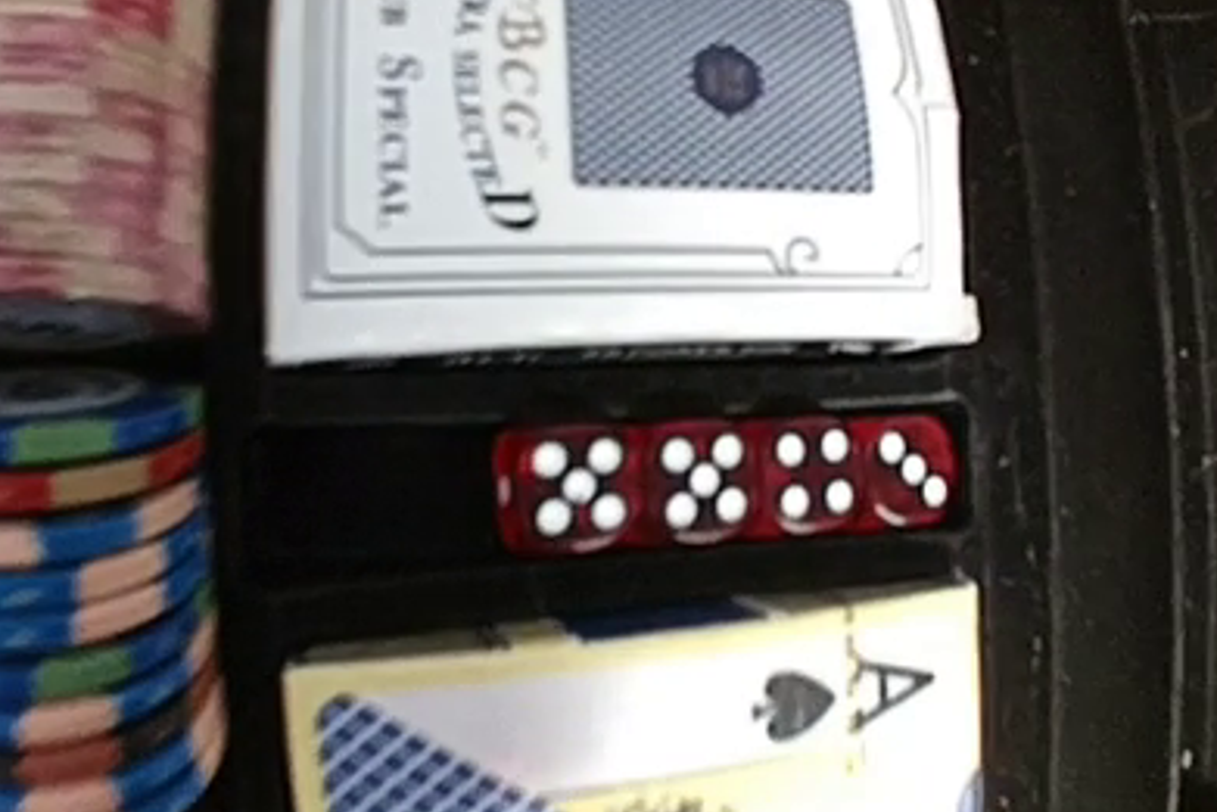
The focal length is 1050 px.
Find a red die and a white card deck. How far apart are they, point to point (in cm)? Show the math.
Red die: at (564, 480), depth ≈ 12.6 cm
White card deck: at (592, 107), depth ≈ 12.2 cm
Difference across the image ≈ 4.5 cm
Depth difference = 12.6 − 12.2 = 0.4 cm
Straight-line distance = √(difference across the image² + depth difference²) = √(4.5² + 0.4²) = 4.5 cm
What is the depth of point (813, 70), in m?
0.131
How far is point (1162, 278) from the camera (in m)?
0.162
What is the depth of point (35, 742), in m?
0.085
